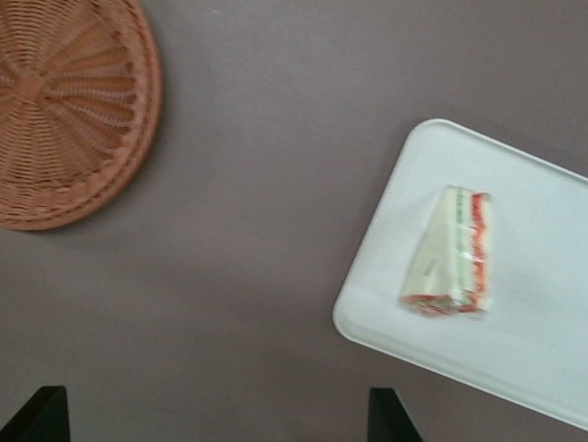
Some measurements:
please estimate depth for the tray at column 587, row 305 599 mm
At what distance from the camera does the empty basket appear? 527 mm
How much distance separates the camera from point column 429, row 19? 547 mm
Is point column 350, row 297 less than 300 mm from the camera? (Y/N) N
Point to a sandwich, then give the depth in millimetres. column 451, row 253, 512 mm
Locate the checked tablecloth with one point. I can't tell, because I don't see any checked tablecloth.
